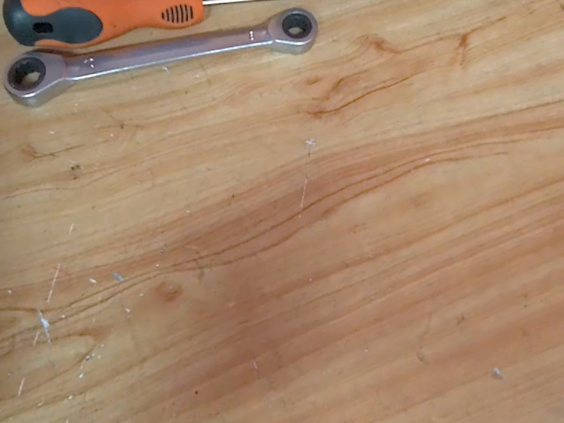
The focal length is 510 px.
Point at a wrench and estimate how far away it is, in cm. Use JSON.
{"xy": [43, 75], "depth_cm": 22.2}
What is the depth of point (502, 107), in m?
0.228
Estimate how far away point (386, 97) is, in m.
0.228
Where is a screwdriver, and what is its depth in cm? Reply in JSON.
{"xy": [73, 15], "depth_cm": 21.5}
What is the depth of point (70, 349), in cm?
19.0
